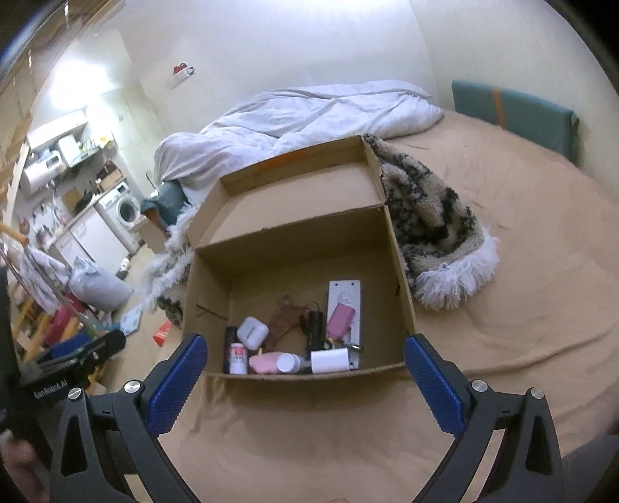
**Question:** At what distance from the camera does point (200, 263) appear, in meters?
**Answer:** 0.344

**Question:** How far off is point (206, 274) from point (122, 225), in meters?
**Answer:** 2.859

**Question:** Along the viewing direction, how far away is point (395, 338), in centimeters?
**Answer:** 28.9

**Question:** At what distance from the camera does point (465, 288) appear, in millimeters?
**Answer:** 261

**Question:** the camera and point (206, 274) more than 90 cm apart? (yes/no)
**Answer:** no

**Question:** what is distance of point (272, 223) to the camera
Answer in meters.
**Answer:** 0.307

